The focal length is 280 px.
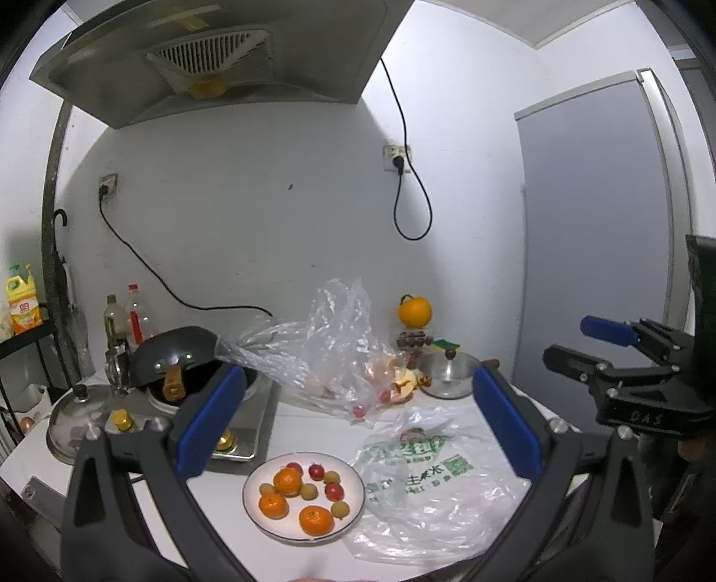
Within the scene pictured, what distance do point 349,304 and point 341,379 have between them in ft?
0.520

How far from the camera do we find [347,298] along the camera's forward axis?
57.2 cm

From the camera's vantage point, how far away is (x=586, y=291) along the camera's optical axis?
1.694 ft

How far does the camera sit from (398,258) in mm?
851

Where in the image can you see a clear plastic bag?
(331, 353)

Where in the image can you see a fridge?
(591,224)

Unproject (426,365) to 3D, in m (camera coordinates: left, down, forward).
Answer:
(-0.172, 0.187, 0.640)

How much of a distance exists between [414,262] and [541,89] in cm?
122.0

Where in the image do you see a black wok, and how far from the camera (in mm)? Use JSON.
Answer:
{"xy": [180, 357], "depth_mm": 483}

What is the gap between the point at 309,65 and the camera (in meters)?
0.532

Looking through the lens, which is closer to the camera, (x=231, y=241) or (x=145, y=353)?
(x=145, y=353)

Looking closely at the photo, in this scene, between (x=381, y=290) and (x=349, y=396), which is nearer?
(x=349, y=396)

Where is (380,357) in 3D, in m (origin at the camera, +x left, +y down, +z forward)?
(-0.054, 0.153, 0.599)

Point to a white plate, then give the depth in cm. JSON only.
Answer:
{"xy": [359, 505], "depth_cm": 28.8}

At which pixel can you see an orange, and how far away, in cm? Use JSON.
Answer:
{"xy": [414, 312], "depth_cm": 74.8}

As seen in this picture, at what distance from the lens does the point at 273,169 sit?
2.400 ft

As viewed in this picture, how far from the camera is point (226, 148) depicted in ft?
2.255

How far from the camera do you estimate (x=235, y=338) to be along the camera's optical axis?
1.908 feet

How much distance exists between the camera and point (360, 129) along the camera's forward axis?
2.509ft

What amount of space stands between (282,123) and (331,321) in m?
0.625

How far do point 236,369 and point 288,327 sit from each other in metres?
0.574

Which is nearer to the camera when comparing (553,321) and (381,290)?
(553,321)

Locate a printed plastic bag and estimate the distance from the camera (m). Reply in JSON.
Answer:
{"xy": [424, 483], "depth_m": 0.347}
